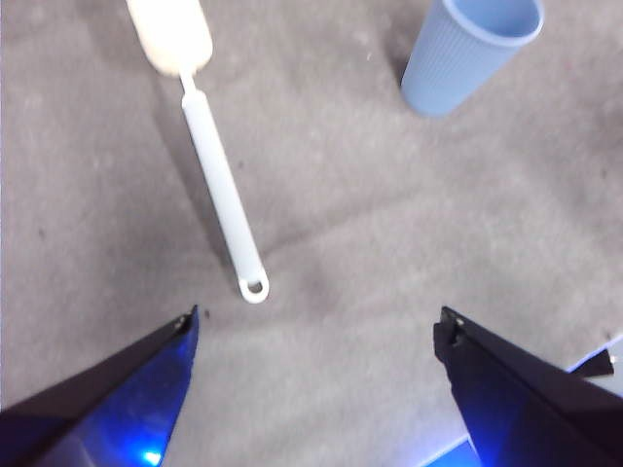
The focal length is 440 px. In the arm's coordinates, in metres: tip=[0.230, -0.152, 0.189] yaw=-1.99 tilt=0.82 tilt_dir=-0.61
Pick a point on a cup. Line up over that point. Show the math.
Cup: pixel (467, 53)
Spot straight below the gripper: (265, 388)
Offset right in the picture ≈ 0.132 m
Offset up in the picture ≈ 0.231 m
Picture right, in the arm's axes = (cos(yaw), sin(yaw)) = (cos(-1.99), sin(-1.99)) = (-0.407, -0.913)
Picture up, in the arm's axes = (-sin(yaw), cos(yaw)) = (0.913, -0.407)
Move = offset right · picture right + offset up · picture up = 0.132 · (-0.407, -0.913) + 0.231 · (0.913, -0.407) = (0.157, -0.215) m
New position = tip + move = (0.230, -0.152) + (0.157, -0.215) = (0.387, -0.367) m
Distance to move = √(0.157² + (-0.215)²) = 0.266 m
Lined up before moving (within 0.02 m)? 0.266 ≥ 0.02, so no
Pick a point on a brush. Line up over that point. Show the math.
Brush: pixel (209, 165)
Spot straight below the gripper: (265, 388)
Offset right in the picture ≈ -0.051 m
Offset up in the picture ≈ 0.151 m
Picture right, in the arm's axes = (cos(yaw), sin(yaw)) = (cos(-1.99), sin(-1.99)) = (-0.407, -0.913)
Picture up, in the arm's axes = (-sin(yaw), cos(yaw)) = (0.913, -0.407)
Move = offset right · picture right + offset up · picture up = -0.051 · (-0.407, -0.913) + 0.151 · (0.913, -0.407) = (0.159, -0.015) m
New position = tip + move = (0.230, -0.152) + (0.159, -0.015) = (0.389, -0.167) m
Distance to move = √(0.159² + (-0.015)²) = 0.160 m
Lined up before moving (within 0.02 m)? 0.160 ≥ 0.02, so no
